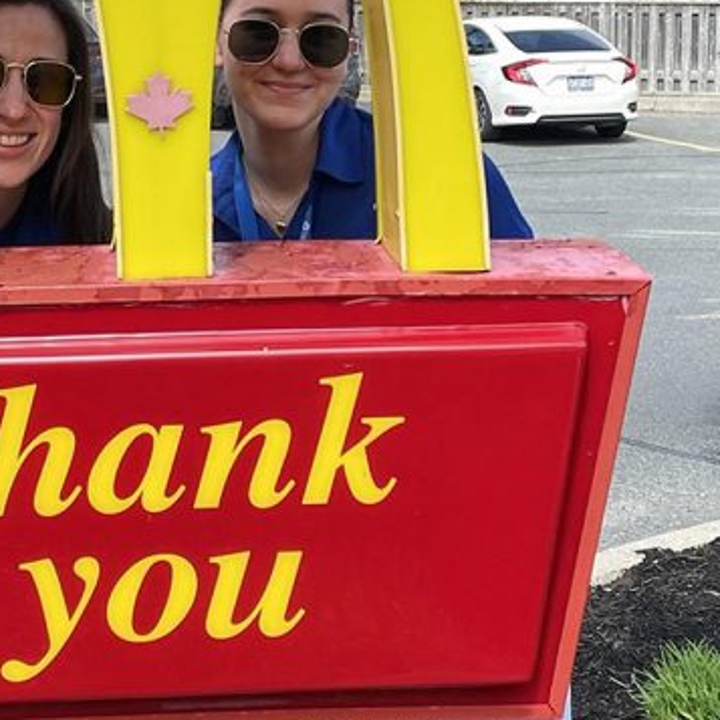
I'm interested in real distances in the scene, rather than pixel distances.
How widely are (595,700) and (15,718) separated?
1.92 m

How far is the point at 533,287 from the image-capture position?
58.4 inches

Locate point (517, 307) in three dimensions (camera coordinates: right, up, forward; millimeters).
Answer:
(141, 47, 1488)

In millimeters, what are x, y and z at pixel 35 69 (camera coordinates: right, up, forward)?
(-378, 338, 1888)

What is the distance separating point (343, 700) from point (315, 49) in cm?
77

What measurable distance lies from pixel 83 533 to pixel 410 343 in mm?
333

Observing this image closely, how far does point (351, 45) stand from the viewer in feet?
6.59

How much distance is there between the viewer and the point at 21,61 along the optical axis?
6.23 feet

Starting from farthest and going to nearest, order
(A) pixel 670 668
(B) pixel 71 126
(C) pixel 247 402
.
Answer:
(A) pixel 670 668 > (B) pixel 71 126 > (C) pixel 247 402

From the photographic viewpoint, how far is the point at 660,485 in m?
5.39

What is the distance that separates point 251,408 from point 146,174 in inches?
9.5

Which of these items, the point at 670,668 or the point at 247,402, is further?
the point at 670,668

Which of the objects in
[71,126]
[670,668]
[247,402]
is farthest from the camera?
[670,668]

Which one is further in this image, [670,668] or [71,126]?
[670,668]

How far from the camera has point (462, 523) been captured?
59.5 inches

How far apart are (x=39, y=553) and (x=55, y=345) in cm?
19

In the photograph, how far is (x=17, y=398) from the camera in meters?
1.40

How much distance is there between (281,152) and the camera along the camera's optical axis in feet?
6.63

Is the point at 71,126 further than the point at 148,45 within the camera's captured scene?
Yes

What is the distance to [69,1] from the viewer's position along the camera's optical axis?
2074mm

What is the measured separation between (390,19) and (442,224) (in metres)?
0.20

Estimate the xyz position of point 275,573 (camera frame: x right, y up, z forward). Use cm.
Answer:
(-8, -19, 149)

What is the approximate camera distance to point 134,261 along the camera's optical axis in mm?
1463
